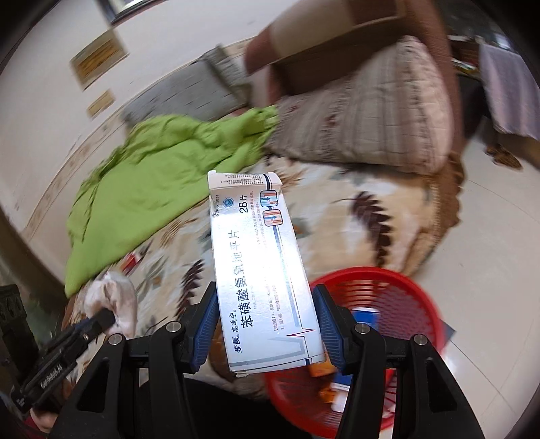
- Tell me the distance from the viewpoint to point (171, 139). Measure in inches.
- 30.8 inches
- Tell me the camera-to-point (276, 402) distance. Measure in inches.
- 6.6 inches
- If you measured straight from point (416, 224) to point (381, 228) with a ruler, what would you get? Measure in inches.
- 3.5 inches
